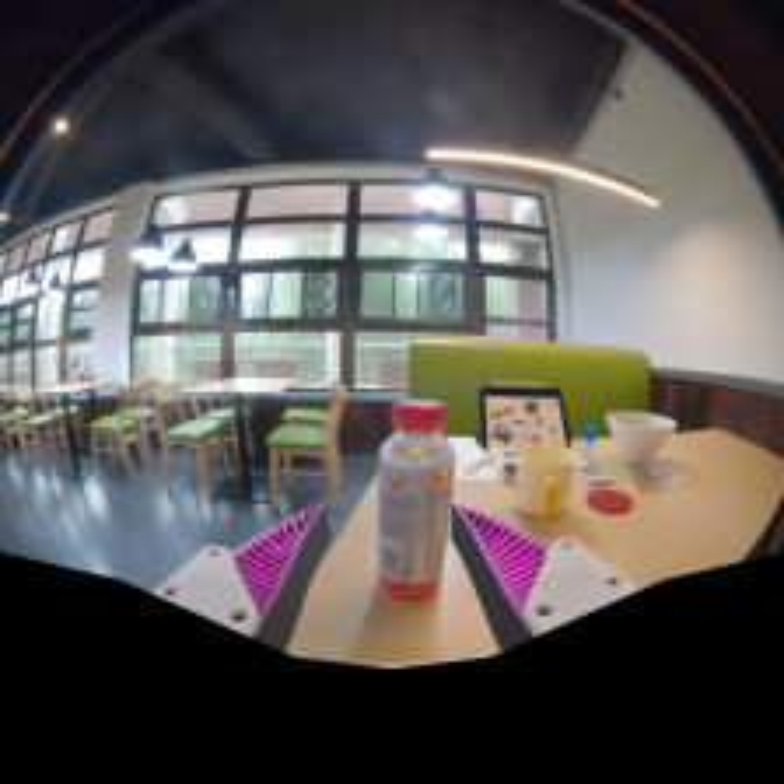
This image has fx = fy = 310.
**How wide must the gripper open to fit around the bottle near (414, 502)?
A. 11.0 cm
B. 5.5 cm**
B

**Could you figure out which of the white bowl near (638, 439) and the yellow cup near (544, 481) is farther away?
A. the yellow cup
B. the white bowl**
B

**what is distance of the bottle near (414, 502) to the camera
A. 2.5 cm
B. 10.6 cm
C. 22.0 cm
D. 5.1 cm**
C

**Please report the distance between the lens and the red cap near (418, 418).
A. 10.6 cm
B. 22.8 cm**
B

